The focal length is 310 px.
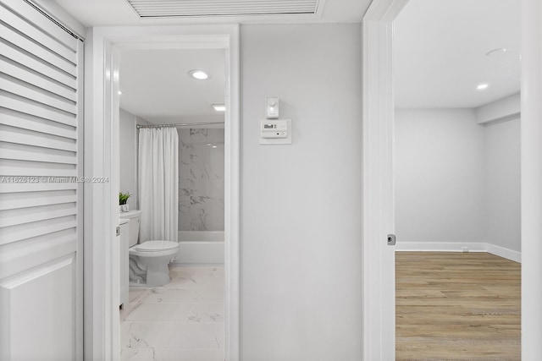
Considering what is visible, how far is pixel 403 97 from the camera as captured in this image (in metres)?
4.62

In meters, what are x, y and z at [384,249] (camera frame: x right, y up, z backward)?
(0.59, -0.36, -1.60)

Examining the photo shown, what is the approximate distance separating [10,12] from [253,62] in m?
1.07

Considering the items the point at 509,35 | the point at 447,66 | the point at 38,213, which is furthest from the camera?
the point at 447,66

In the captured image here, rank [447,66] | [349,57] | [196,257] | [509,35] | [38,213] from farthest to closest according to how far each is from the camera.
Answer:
[196,257]
[447,66]
[509,35]
[349,57]
[38,213]

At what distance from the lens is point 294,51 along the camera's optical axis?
1.72 m

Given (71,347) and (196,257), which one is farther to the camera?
(196,257)

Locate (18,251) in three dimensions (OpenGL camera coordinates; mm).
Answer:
(-1083, -305, -1312)

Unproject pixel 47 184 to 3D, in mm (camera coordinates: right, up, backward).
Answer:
(-1062, -20, -1452)

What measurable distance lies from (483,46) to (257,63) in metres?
2.39

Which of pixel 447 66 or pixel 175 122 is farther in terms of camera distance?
pixel 175 122

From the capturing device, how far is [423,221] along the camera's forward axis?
5273 mm

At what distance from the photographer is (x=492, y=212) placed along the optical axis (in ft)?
16.5

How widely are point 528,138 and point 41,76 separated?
71.5 inches

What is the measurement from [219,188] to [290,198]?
12.3 feet

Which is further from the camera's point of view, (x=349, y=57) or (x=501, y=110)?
(x=501, y=110)

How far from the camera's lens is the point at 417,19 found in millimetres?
2334

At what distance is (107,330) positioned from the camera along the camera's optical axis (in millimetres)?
1736

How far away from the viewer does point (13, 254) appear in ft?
4.23

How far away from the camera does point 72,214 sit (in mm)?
1642

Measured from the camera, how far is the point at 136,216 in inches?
141

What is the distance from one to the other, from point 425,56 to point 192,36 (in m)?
2.42

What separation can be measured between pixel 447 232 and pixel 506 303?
7.57 feet
